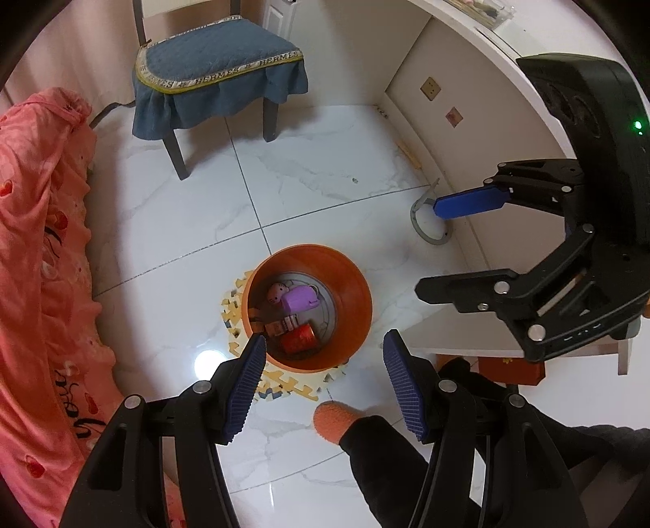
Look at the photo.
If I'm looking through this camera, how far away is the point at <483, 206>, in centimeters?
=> Close to 13.9 cm.
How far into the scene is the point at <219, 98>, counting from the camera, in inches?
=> It's about 19.3 in away.
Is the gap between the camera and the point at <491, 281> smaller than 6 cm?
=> No
